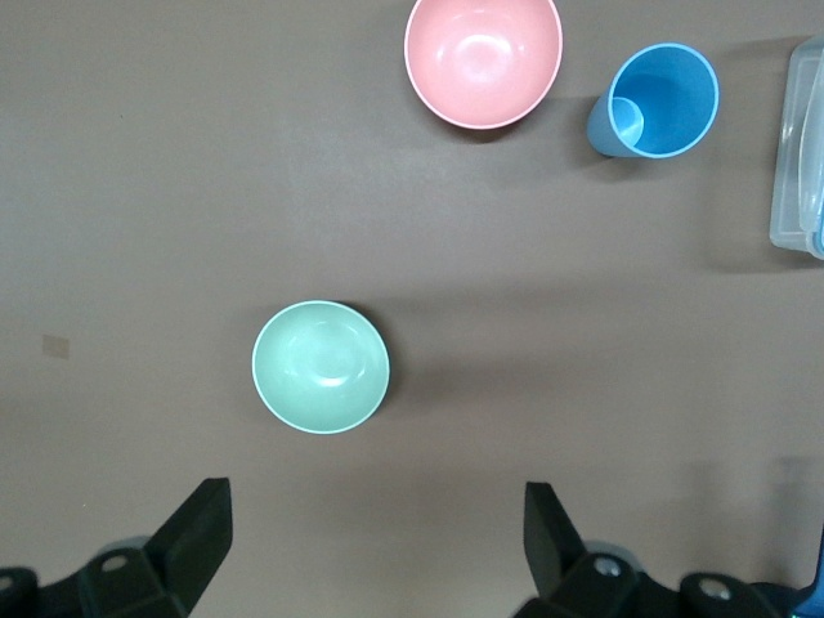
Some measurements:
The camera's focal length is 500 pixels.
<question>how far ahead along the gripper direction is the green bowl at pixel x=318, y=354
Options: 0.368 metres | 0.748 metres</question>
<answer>0.368 metres</answer>
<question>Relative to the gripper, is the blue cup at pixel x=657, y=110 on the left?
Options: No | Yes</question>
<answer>No</answer>
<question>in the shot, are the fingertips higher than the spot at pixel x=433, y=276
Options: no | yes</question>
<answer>no</answer>
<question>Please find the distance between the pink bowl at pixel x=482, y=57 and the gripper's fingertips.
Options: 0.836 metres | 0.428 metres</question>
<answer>0.428 metres</answer>
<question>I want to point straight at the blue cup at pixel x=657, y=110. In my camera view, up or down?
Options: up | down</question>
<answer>up</answer>
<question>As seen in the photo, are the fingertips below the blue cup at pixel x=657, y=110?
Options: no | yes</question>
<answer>yes</answer>
